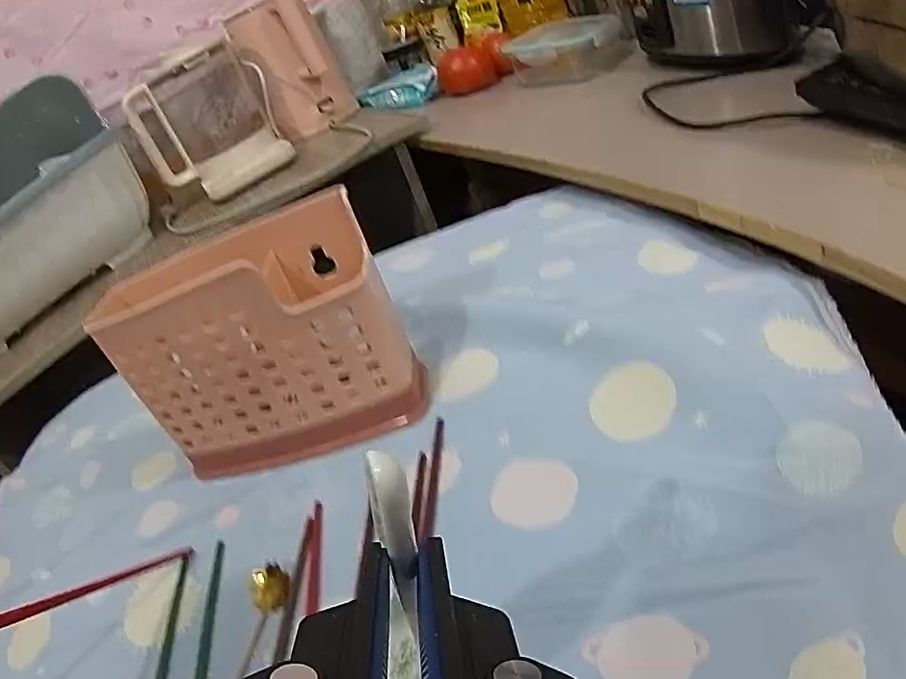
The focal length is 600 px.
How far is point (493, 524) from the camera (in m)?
0.305
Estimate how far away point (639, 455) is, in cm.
29.9
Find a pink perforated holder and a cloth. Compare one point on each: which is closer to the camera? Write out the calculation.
Pink perforated holder: pixel (267, 347), depth ≈ 34.8 cm
Cloth: pixel (696, 508), depth ≈ 26.2 cm
Comparison: 26.2 < 34.8
Closer to the camera: cloth
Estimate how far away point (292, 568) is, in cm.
33.4
